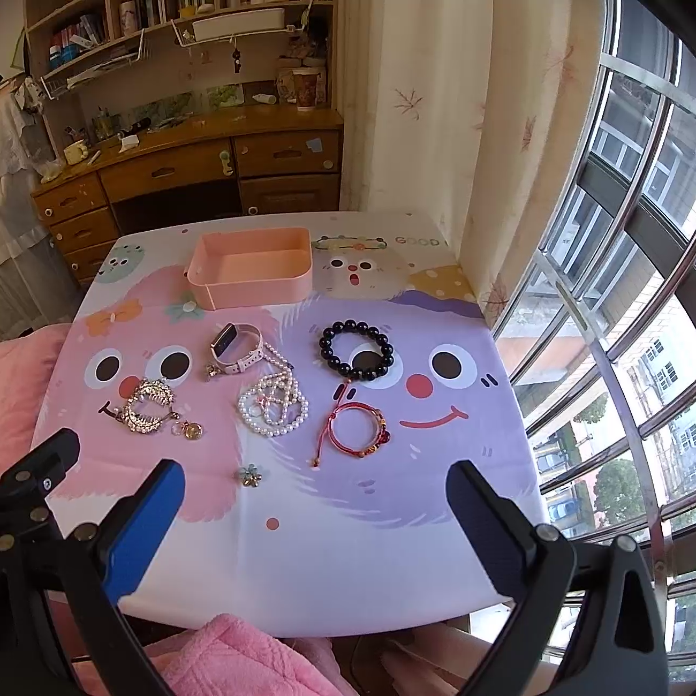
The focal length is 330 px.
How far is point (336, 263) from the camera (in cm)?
49.9
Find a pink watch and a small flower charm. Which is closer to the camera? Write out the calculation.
Pink watch: pixel (226, 337), depth ≈ 40.0 cm
Small flower charm: pixel (250, 477), depth ≈ 31.9 cm
Depths: 31.9 < 40.0
Closer: small flower charm
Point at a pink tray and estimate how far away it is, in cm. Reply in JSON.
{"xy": [250, 266], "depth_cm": 49.5}
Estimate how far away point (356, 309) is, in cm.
44.4
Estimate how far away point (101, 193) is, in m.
0.86
